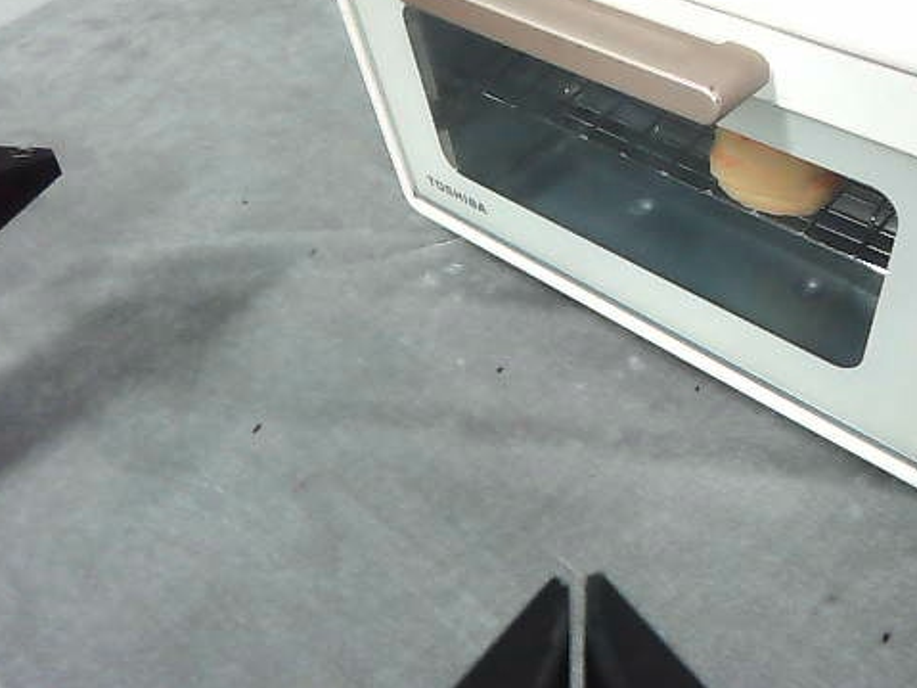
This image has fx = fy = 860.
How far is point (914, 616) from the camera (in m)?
0.341
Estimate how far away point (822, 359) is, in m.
0.334
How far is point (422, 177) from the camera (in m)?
0.464
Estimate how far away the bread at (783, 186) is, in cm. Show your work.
Physical span ~ 4.9 cm
Endpoints: (711, 158), (825, 203)
Apparent span = sqrt((825 - 711)**2 + (203 - 158)**2) = 123 px
Depth = focal length * physical span / apparent span = 860 * 4.9 / 123 = 34.3 cm
